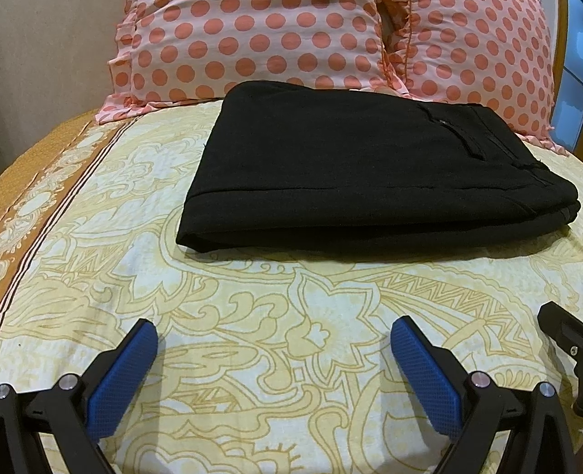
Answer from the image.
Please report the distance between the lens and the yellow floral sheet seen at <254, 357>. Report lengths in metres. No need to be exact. Around 0.10 metres.
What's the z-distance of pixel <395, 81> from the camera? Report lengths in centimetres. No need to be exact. 38 centimetres, roughly.
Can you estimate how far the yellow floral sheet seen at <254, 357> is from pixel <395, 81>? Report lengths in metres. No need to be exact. ~0.45 metres
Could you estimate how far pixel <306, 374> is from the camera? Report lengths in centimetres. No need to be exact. Approximately 10 centimetres.
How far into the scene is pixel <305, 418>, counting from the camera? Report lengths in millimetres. The depth is 83 millimetres.
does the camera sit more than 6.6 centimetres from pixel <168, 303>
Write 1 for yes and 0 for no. 1
